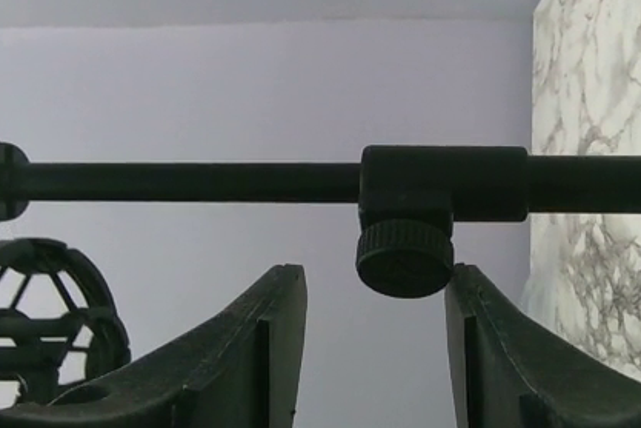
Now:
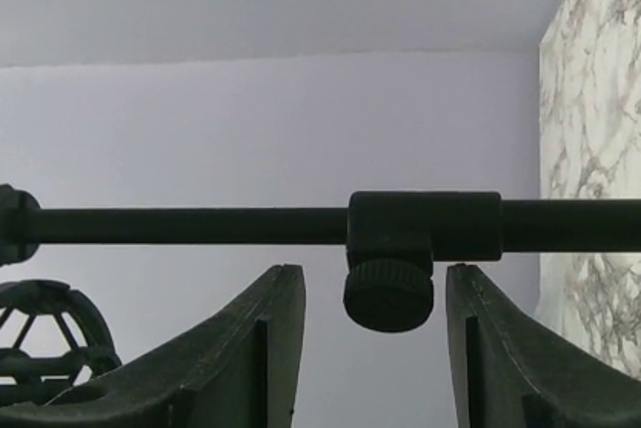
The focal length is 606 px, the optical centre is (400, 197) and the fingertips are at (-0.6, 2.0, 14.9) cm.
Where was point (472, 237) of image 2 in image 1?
[495, 197]
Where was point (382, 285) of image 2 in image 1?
[398, 248]
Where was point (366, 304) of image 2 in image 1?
[380, 267]
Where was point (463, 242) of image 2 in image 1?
[485, 202]
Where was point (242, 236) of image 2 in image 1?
[245, 193]
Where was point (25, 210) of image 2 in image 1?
[12, 164]
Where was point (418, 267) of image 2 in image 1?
[437, 228]
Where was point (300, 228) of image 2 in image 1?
[309, 185]
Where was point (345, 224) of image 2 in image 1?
[357, 181]
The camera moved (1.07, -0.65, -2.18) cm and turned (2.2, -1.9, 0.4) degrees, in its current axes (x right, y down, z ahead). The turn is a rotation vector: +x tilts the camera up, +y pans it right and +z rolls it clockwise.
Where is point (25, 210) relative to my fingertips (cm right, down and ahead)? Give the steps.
Match in image 1: (12, 164)
Lens distortion: small
With the camera's turn undone = (12, 164) rotated by (-2.2, 1.9, -0.4) degrees = (40, 190)
Parallax in y = 190 − 210 = -20 px
Pixels from centre = 190 − 197 = -7 px
Depth = (focal length × move down − pixels from centre × move ahead) / parallax = (606 × (-0.65) − (-7) × (-2.18)) / (-20) = (-393.9 − 15.26) / (-20) = -409.16 / (-20) = 20.5 cm
Right of the camera ≈ -12.9 cm
Down from the camera ≈ 0.4 cm
Offset = (right, down, depth) − fingertips = (-12.9, 0.4, 20.5) − (-0.6, 2.0, 14.9) = (-12.3, -1.6, 5.6) cm
Between the fingers? no
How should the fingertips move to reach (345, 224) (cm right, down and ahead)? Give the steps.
Match in image 1: (357, 181)
Lens distortion: small
With the camera's turn undone = (357, 181) rotated by (-2.2, 1.9, -0.4) degrees = (377, 205)
Parallax in x = 377 − 345 = 32 px
Pixels from centre = 377 − 400 = -23 px
Depth = (focal length × move right − pixels from centre × move ahead) / parallax = (606 × 1.07 − (-23) × (-2.18)) / 32 = (648.42 − 50.14) / 32 = 598.28 / 32 = 18.7 cm
Right of the camera = (x − centre x) × depth / focal length = (345 − 400) × 18.7 / 606 = -1.7 cm
Down from the camera = (y − centre y) × depth / focal length = (224 − 197) × 18.7 / 606 = 0.8 cm
Offset = (right, down, depth) − fingertips = (-1.7, 0.8, 18.7) − (-0.6, 2.0, 14.9) = (-1.1, -1.2, 3.8) cm
Between the fingers? no
